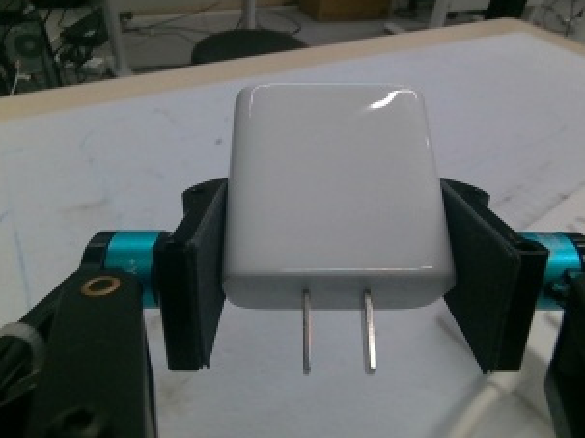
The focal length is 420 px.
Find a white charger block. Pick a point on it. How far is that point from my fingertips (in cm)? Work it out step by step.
Where the fingertips would meet: at (331, 213), depth ≈ 11.2 cm
White charger block: at (336, 220), depth ≈ 9.2 cm
Forward = object depth − fingertip depth = 9.2 − 11.2 = -2.0 cm
Right of the fingertips ≈ 0.0 cm
Down from the fingertips ≈ 0.1 cm
Distance = √(forward² + right² + down²) = √((-2.0)² + 0.0² + 0.1²) = 2.0 cm
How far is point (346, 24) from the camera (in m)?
2.458
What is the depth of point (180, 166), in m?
0.300
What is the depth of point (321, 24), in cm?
241.0
